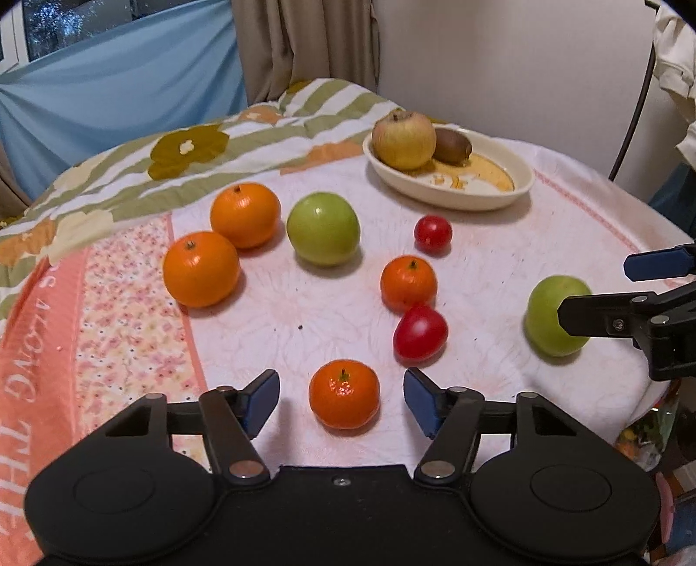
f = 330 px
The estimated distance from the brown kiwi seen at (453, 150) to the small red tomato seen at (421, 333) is 26.5cm.
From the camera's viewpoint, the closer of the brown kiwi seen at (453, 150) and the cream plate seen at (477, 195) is the cream plate.
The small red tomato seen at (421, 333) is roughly 2.9cm across.
